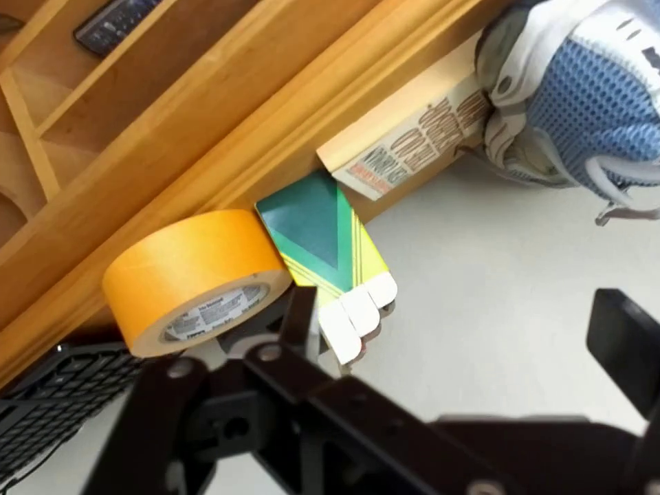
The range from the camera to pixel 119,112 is 0.470 metres.
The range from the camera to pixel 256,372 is 0.109 metres.
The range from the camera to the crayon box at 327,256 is 0.326 metres.
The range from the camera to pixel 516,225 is 0.485 metres.
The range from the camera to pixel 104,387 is 0.472 metres.
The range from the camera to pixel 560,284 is 0.464 metres.
